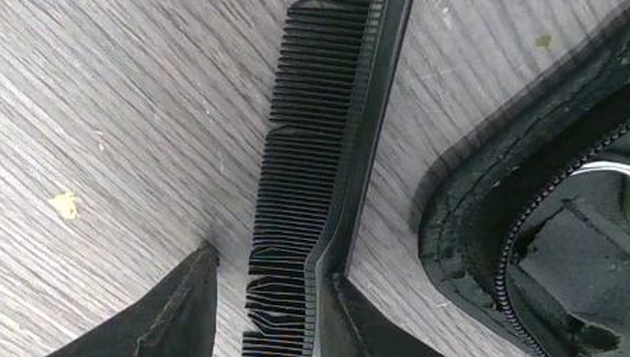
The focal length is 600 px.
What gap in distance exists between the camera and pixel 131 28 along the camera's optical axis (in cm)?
11.4

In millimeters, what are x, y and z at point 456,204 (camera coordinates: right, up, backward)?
(30, -6, -132)

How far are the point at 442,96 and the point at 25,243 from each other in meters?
0.104

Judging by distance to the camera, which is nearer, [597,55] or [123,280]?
[597,55]

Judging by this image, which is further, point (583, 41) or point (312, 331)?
point (312, 331)

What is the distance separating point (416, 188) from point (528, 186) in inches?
0.97

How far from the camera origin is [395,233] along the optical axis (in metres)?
0.147

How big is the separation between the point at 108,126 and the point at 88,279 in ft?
0.155

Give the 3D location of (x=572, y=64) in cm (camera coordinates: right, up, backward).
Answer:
(5.0, 2.2, -12.3)

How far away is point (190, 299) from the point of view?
0.120 meters

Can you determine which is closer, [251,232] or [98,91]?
[98,91]

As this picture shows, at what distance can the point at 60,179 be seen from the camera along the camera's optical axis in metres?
0.133

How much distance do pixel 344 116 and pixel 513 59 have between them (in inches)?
1.36

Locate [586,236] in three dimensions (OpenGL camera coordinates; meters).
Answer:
(0.061, -0.013, -0.140)

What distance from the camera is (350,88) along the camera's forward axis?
122mm

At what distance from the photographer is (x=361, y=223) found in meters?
0.144

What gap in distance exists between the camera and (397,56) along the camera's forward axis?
11.9 cm

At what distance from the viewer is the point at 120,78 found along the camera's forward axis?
0.120 m

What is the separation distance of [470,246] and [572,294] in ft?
0.092

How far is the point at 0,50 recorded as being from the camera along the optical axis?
11.5 centimetres

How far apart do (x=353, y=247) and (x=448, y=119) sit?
0.125 feet
